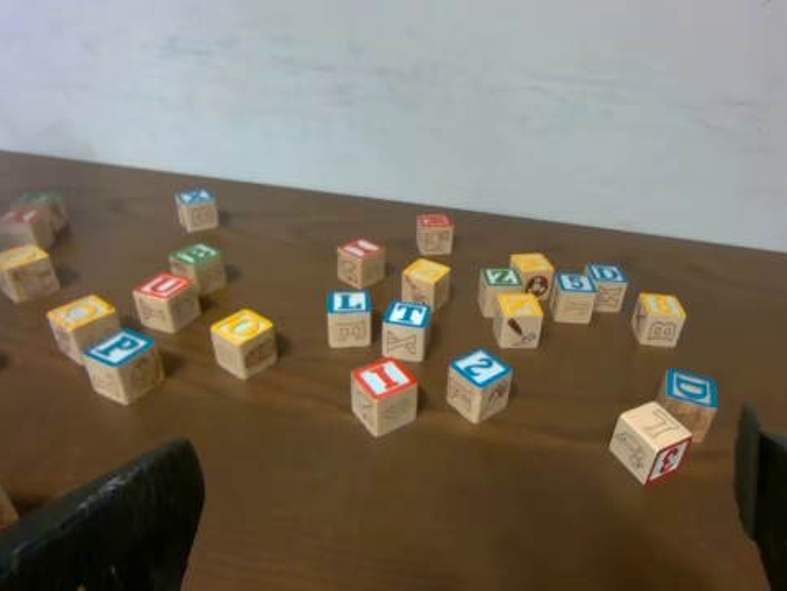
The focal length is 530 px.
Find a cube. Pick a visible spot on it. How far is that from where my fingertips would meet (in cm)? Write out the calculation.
Where the fingertips would meet: at (462, 489), depth ≈ 9.5 cm
Cube: at (650, 448), depth ≈ 29.4 cm
Forward = object depth − fingertip depth = 29.4 − 9.5 = 19.9 cm
Right of the fingertips ≈ 10.4 cm
Down from the fingertips ≈ 5.1 cm
Distance = √(forward² + right² + down²) = √(19.9² + 10.4² + 5.1²) = 23.0 cm
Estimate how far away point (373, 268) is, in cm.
45.6
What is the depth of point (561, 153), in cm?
57.7
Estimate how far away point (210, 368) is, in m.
0.357
